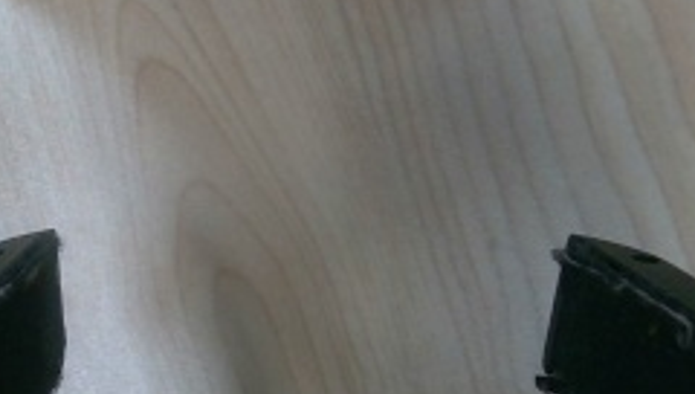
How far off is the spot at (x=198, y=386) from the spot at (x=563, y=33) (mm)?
119mm

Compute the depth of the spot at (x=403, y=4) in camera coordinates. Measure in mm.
153mm

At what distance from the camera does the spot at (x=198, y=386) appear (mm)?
142mm

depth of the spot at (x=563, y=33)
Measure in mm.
159mm

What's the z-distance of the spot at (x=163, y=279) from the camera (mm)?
142mm

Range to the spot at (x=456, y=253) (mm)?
153mm

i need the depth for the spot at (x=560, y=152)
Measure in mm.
158mm

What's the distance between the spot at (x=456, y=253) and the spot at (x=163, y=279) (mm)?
69mm

